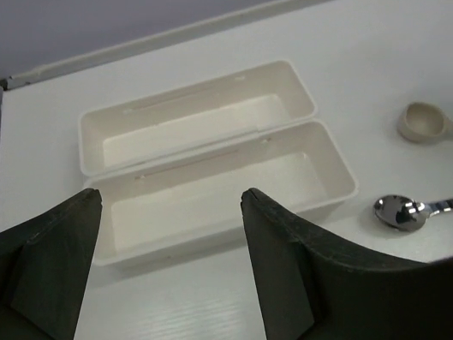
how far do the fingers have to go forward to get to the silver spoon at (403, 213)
The silver spoon at (403, 213): 0.085 metres.
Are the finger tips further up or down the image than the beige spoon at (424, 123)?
In the image, the finger tips appear further down.
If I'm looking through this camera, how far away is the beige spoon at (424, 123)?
Somewhere near 0.404 metres.
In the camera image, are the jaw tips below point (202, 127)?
Yes.
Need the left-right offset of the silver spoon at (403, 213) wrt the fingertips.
Maybe 0.234 metres right.
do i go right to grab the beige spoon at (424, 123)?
Yes.
